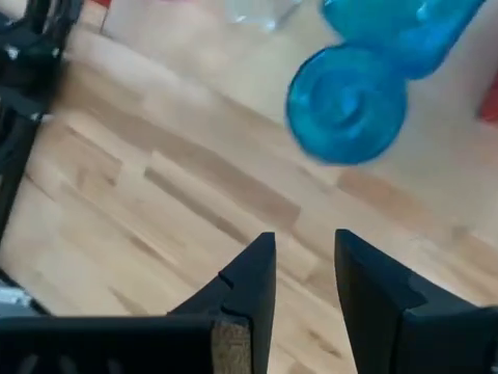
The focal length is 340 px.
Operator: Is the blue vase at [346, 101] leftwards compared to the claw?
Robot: No.
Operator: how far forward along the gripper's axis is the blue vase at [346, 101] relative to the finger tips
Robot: Approx. 0.060 metres.
